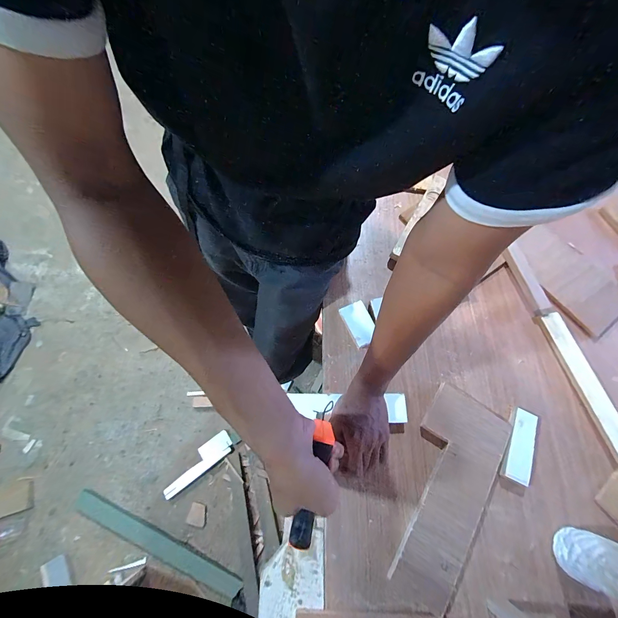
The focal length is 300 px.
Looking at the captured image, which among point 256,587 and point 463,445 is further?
point 256,587

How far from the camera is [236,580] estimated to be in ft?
3.11

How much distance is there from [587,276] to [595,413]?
0.899 ft

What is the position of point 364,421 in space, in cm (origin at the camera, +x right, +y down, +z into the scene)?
(8.2, 16.6, 43.6)

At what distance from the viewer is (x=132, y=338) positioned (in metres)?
1.28

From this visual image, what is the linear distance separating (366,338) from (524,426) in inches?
11.48

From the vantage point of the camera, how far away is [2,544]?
0.95m

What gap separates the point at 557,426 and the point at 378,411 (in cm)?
31.9

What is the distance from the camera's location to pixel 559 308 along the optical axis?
57.8cm

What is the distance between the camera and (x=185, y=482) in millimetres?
1060

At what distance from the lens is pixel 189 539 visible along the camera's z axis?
3.306 ft

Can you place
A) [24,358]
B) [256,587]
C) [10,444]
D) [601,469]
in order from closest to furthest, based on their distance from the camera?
[601,469] → [256,587] → [10,444] → [24,358]

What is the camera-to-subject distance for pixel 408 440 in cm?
48.7

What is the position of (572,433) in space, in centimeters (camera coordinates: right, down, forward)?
(44.2, 21.0, 49.9)

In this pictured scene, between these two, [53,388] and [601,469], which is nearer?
[601,469]

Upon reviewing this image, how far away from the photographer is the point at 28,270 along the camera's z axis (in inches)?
52.44

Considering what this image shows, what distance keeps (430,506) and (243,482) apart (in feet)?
2.76

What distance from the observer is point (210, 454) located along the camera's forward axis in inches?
42.73

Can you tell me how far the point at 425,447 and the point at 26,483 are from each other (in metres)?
1.34

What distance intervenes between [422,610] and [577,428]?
1.240 ft

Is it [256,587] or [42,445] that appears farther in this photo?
[42,445]

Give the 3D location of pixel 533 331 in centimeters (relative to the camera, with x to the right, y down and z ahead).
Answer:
(42.5, 4.2, 56.2)

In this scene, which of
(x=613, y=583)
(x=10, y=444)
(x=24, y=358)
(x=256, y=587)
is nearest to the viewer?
(x=613, y=583)
